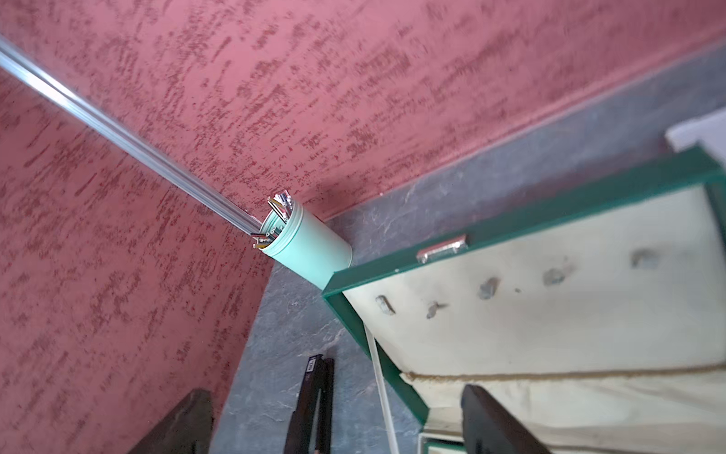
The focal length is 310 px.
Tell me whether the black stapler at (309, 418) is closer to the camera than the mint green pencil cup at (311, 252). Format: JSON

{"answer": true}

